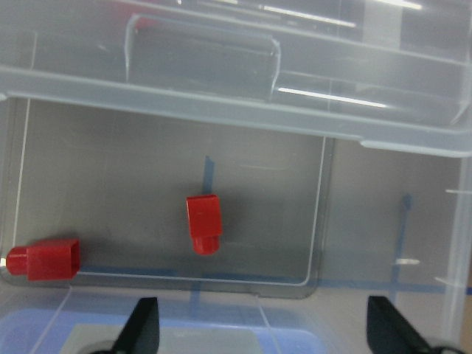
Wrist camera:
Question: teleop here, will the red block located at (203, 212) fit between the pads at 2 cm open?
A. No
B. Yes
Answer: A.

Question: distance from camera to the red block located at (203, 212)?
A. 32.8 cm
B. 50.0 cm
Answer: A.

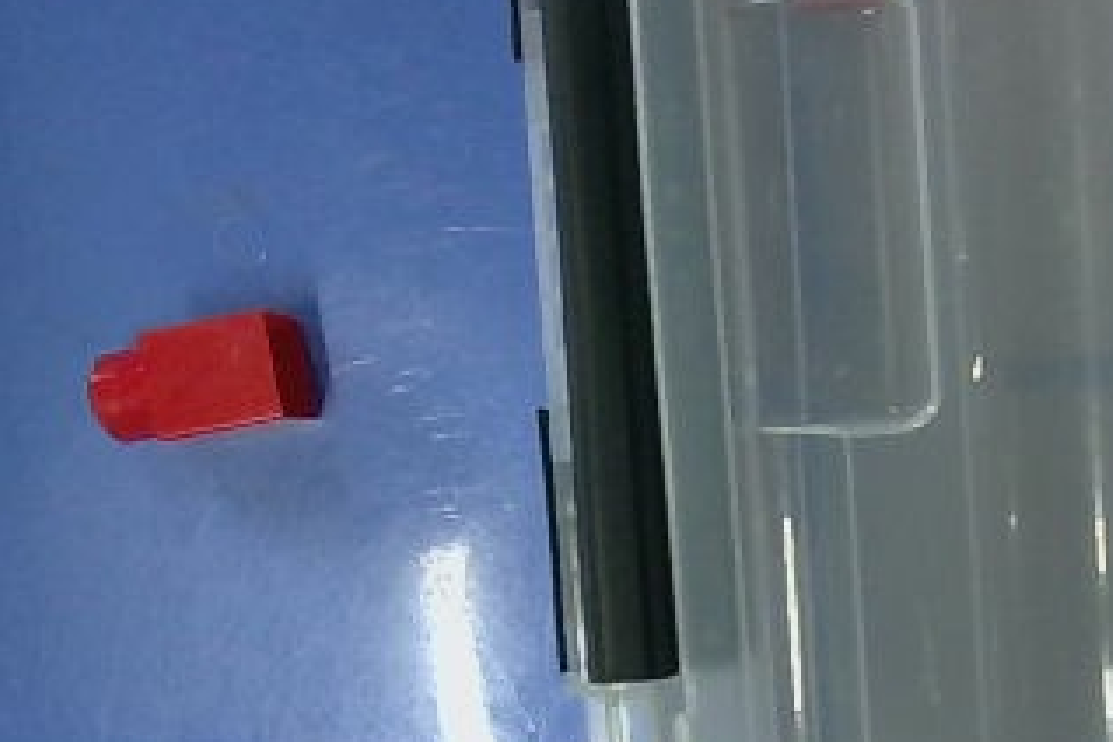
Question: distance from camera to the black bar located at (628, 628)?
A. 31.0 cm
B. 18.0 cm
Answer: A.

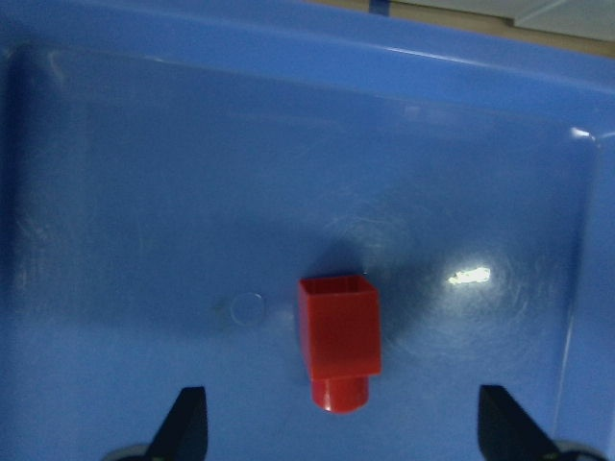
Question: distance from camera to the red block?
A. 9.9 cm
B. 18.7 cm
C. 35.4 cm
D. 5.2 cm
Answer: B.

